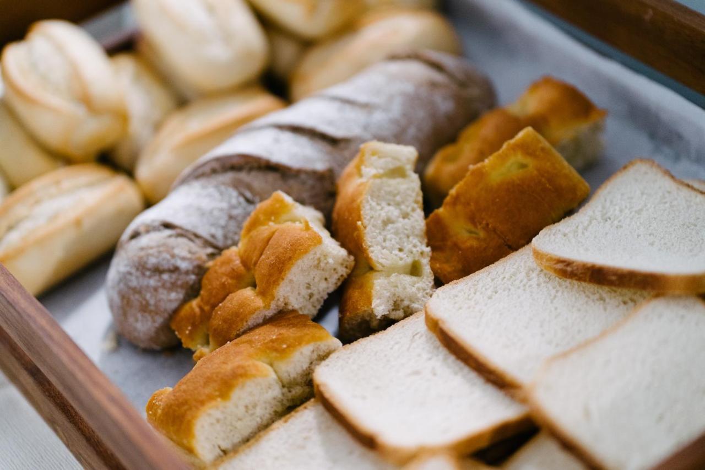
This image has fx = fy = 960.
From the camera's point of view, is the slice of white bread seen at x=521, y=316 or the white bread roll seen at x=370, y=47 farther away?
white bread roll
How wide does the yellow-crusted bread seen at x=382, y=239 measure? Use cm. Just the number.
4.4
How long is the yellow-crusted bread seen at x=382, y=239? Use cm. Just the number.
9.1
